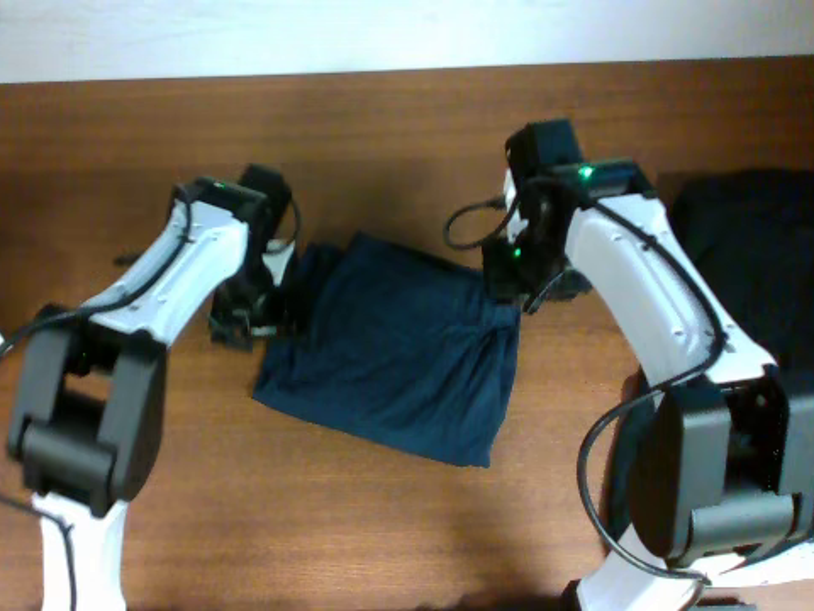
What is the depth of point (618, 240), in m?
0.56
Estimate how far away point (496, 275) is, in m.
0.78
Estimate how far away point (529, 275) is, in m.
0.75
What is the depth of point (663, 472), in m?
0.48
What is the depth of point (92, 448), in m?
0.52
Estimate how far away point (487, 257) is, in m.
0.79
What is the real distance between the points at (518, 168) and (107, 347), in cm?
40.7
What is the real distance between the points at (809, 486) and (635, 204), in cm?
22.4
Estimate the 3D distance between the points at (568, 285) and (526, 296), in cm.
4.3
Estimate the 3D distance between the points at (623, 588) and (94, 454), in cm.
42.3
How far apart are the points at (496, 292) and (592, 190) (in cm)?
19.8
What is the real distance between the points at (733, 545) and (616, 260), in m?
0.20
